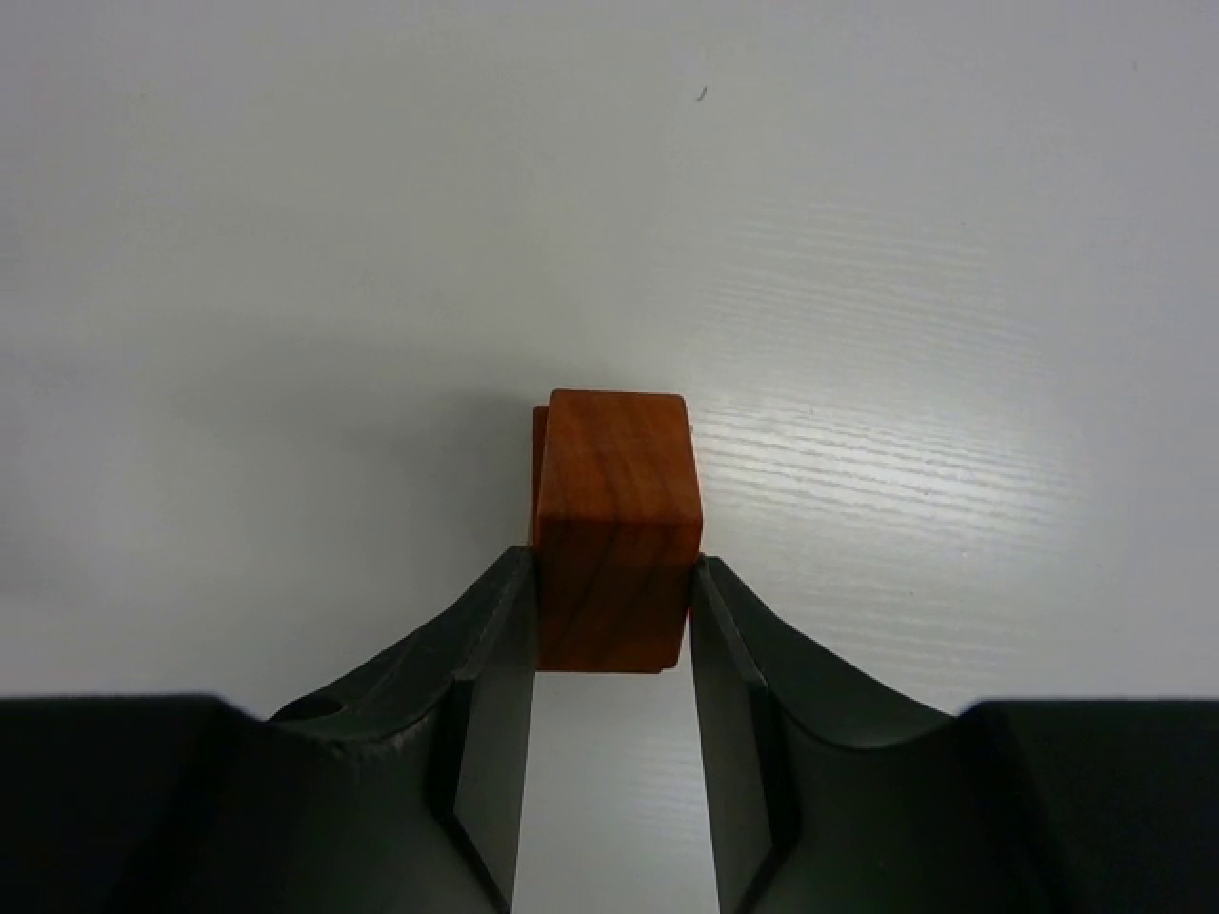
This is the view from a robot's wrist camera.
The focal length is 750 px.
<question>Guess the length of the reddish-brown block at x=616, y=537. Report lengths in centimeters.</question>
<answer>5.9 centimeters</answer>
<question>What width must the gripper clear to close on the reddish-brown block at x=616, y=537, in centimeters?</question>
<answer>3.1 centimeters</answer>
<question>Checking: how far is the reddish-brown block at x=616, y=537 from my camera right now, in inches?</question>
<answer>5.4 inches</answer>
